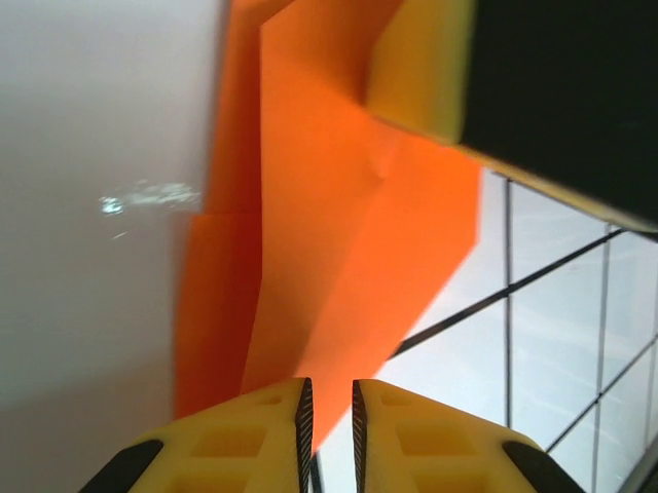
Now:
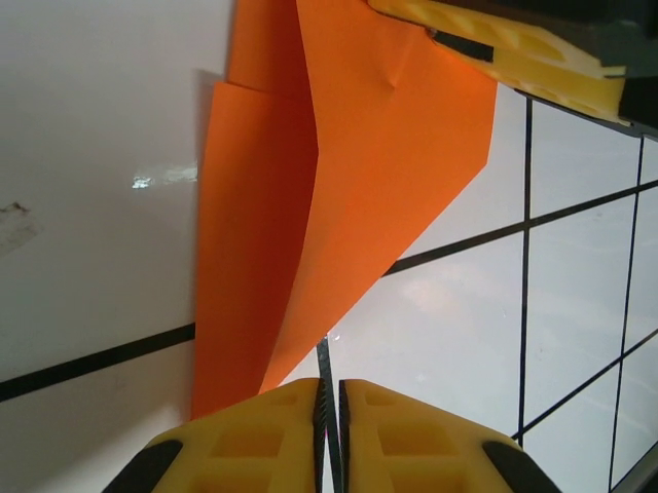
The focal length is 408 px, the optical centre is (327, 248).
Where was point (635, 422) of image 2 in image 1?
[613, 456]
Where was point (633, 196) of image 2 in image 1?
[602, 246]
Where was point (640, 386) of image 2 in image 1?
[615, 421]
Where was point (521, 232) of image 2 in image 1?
[503, 297]
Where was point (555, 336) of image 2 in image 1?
[538, 391]
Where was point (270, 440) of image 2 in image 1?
on the gripper
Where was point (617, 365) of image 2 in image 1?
[594, 405]
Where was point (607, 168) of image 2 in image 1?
[579, 223]
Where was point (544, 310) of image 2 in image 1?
[526, 369]
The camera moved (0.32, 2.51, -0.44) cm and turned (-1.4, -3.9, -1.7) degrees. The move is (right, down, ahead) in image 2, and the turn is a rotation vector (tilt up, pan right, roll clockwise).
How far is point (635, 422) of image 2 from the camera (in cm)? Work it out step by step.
Match in image 1: (613, 456)
Lens distortion: small
With the camera's turn undone = (613, 456) rotated by (1.4, 3.9, 1.7) degrees = (646, 463)
Disparity in y = 463 - 422 = 41 px
Pixels from centre = 463 - 248 = 215 px
Depth = (focal length * move down - pixels from centre * move ahead) / disparity = (408 * 2.51 - 215 * (-0.44)) / 41 = (1024.08 - (-94.6)) / 41 = 1118.68 / 41 = 27.3 cm
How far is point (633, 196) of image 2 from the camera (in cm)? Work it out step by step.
Match in image 1: (602, 246)
Lens distortion: small
With the camera's turn undone = (602, 246) rotated by (1.4, 3.9, 1.7) degrees = (645, 245)
Disparity in y = 245 - 196 = 49 px
Pixels from centre = 245 - 248 = -3 px
Depth = (focal length * move down - pixels from centre * move ahead) / disparity = (408 * 2.51 - (-3) * (-0.44)) / 49 = (1024.08 - 1.32) / 49 = 1022.76 / 49 = 20.9 cm
